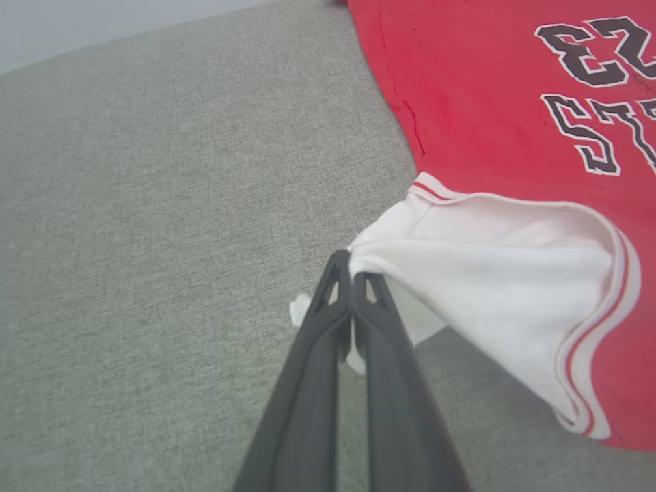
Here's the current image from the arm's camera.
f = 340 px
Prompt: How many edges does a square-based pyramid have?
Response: Eight edges

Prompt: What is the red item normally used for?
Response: Wearing on the body

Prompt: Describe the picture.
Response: A dark gripper pinches white fabric with red-striped trim beside red fabric with dark lettering, on a grey textured surface.

Prompt: Guess how far the jersey at pixel (479, 102) is from the lens. Answer in centimeters. Just the number.
Response: 21.2

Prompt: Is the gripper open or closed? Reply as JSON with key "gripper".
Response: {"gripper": "closed"}

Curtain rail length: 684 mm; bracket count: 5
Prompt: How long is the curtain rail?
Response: The curtain rail is 684 mm long.

